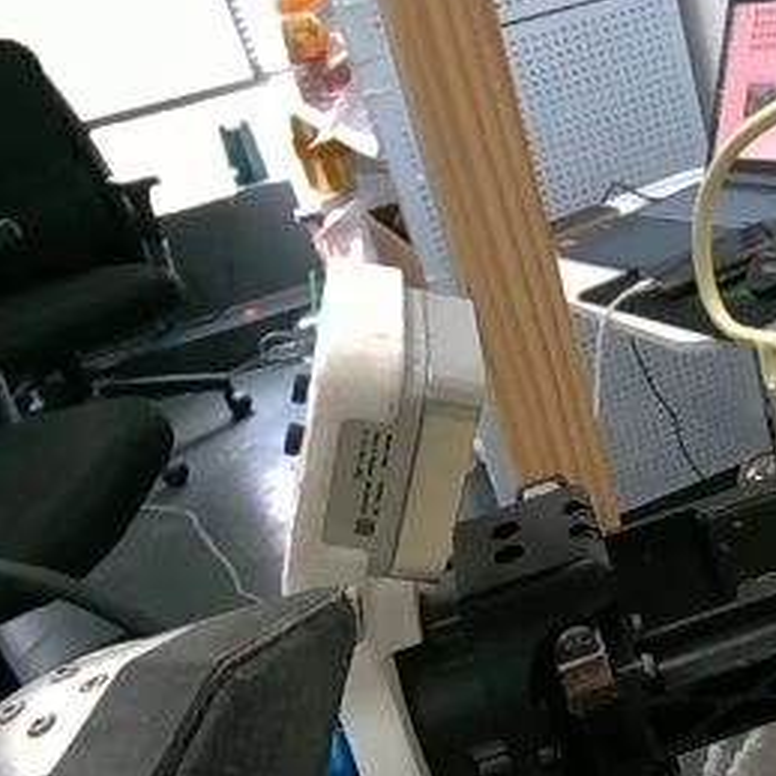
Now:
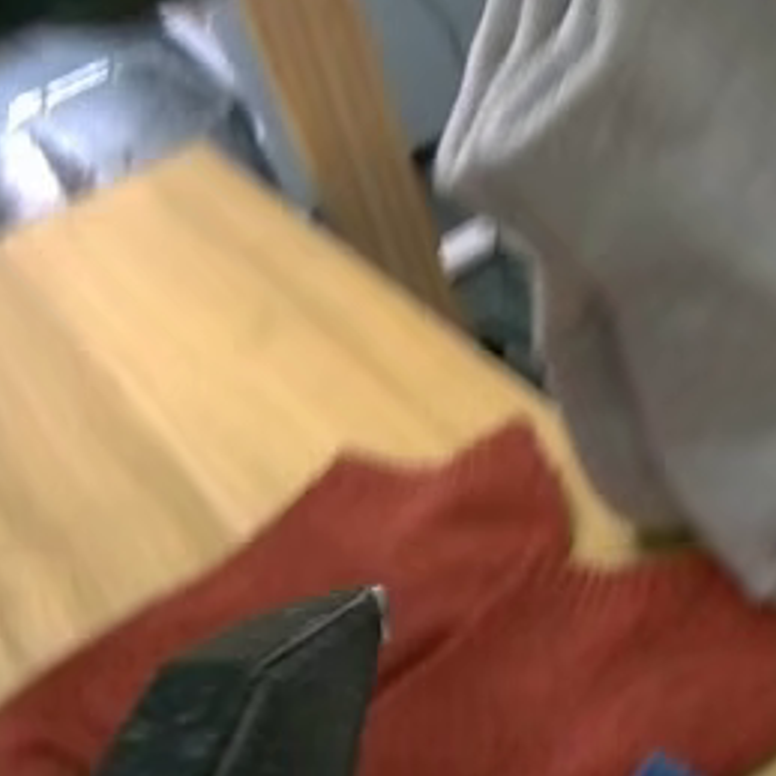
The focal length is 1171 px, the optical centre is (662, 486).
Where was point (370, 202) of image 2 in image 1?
hidden
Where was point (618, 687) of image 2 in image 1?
out of view
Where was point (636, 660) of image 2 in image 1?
out of view
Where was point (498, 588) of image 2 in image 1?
out of view
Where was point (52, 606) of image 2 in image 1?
out of view
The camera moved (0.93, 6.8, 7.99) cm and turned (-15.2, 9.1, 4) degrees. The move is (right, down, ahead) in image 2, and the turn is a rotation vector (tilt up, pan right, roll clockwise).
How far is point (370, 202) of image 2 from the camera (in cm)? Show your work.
Match in image 1: hidden, so can't triangulate
Depth ~ 51.6 cm
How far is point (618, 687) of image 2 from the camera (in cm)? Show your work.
Match in image 1: out of view, so can't triangulate
Depth ~ 28.0 cm
